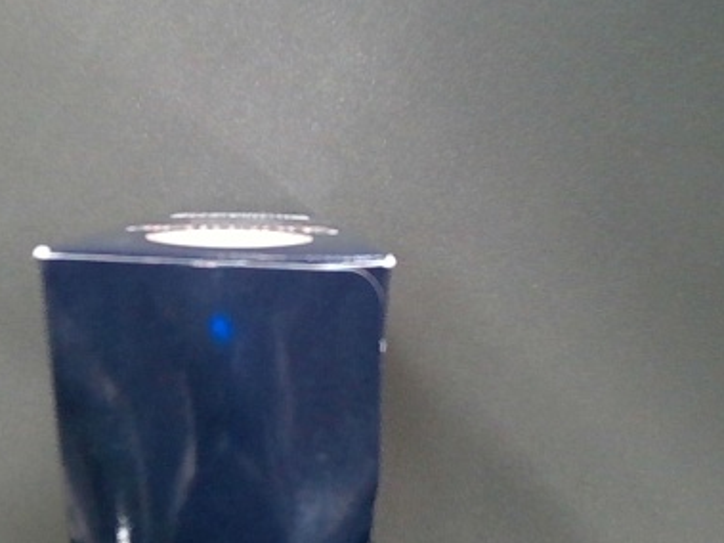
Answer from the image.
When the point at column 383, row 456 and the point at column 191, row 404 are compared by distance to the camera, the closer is the point at column 191, row 404.
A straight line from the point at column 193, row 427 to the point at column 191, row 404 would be 0.3 cm long.
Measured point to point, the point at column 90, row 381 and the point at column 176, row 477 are 1.5 cm apart.
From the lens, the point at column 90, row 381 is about 8.1 cm away.
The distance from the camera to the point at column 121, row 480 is 8.3 cm.
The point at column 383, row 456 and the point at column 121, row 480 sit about 10.1 cm from each other.
